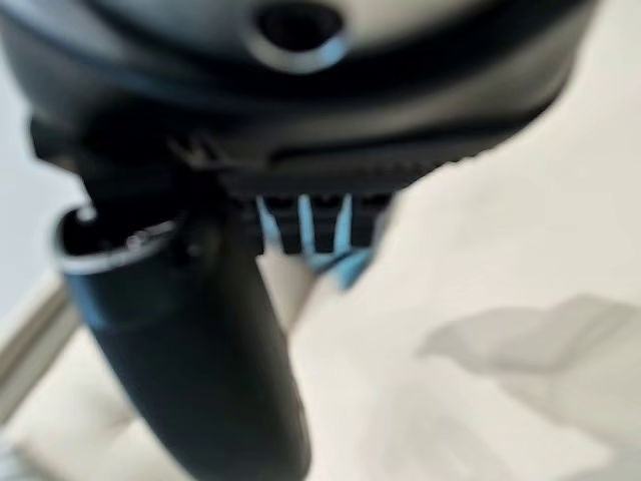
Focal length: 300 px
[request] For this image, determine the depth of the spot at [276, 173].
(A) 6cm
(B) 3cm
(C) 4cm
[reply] A
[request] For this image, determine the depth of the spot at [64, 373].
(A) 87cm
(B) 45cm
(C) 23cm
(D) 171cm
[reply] B
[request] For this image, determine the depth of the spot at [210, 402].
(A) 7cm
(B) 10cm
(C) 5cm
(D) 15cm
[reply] A
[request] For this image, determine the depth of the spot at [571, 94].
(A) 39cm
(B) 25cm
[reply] B
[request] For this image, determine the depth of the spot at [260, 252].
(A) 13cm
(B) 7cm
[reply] A
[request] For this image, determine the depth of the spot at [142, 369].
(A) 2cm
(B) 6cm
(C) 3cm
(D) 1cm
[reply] B
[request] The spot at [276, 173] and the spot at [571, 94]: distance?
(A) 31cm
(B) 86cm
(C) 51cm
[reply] A
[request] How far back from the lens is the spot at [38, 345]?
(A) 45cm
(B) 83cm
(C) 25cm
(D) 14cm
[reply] A
